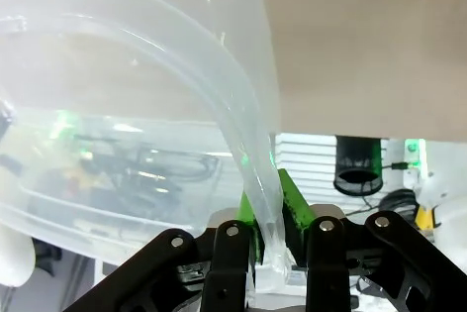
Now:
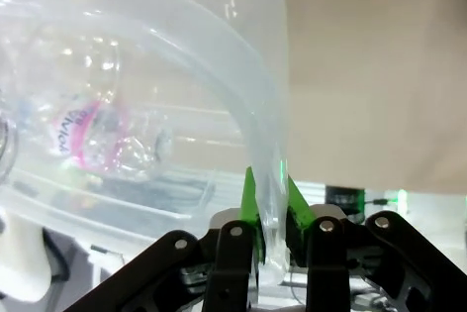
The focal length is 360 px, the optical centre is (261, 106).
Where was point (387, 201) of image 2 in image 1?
[407, 165]
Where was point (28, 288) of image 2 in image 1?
[11, 272]
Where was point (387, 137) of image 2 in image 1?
[401, 61]
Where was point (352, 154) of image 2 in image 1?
[361, 88]
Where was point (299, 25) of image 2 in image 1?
out of view
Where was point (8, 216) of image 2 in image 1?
out of view
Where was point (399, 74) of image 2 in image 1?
out of view
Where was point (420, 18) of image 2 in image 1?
out of view
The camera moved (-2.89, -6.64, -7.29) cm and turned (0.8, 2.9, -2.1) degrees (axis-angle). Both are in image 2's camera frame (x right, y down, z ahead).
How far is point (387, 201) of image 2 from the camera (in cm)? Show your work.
In image 1: (407, 165)
Lens distortion: too large to triangulate
Depth ≈ 64.1 cm
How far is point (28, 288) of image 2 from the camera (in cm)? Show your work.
In image 1: (11, 272)
Lens distortion: too large to triangulate
Depth ≈ 51.0 cm
